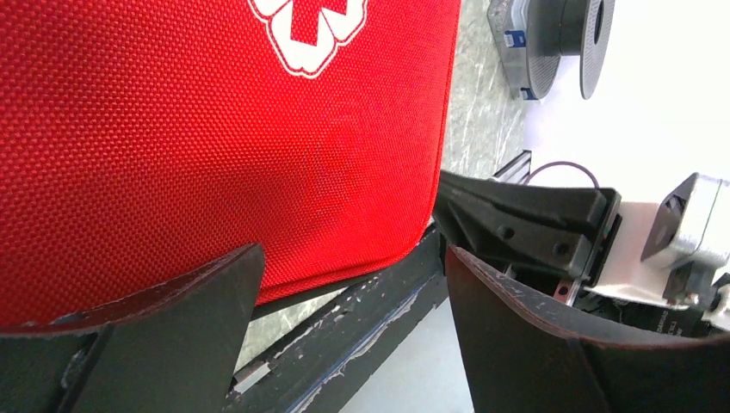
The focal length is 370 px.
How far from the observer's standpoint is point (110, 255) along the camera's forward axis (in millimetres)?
105

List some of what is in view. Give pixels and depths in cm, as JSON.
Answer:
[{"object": "red lid", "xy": [216, 129], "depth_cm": 11.9}]

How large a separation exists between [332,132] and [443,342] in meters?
0.50

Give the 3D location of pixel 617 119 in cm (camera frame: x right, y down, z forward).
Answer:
(44.1, -15.6, 63.8)

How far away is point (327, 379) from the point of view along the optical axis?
0.34 meters

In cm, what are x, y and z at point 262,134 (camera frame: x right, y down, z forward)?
(-3.6, -2.6, 13.2)

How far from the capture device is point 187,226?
120 millimetres

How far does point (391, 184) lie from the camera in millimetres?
195

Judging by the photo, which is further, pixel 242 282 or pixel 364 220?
pixel 364 220

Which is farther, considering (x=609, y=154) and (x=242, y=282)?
(x=609, y=154)

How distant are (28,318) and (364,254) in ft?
0.44

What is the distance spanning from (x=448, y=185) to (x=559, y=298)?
0.311 ft

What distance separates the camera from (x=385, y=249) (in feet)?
0.68

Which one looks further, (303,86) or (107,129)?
(303,86)

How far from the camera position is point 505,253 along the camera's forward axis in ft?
0.78

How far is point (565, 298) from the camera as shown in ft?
0.69

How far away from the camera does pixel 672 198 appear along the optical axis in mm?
193

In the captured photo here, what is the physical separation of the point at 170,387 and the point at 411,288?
38.0 centimetres
